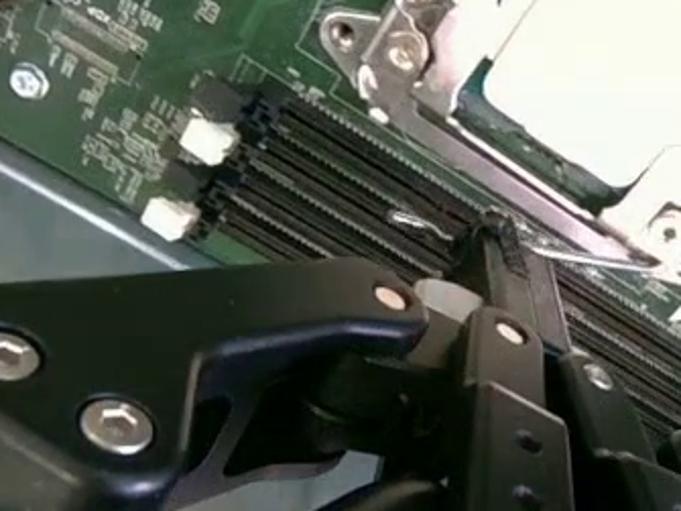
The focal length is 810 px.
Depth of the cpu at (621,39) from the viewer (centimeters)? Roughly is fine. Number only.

16

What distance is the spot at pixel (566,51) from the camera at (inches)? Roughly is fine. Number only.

6

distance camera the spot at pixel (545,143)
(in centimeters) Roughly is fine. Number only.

17

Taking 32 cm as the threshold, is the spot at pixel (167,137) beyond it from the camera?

No

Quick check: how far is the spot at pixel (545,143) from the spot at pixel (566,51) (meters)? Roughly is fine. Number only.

0.02

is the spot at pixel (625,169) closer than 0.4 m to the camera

Yes

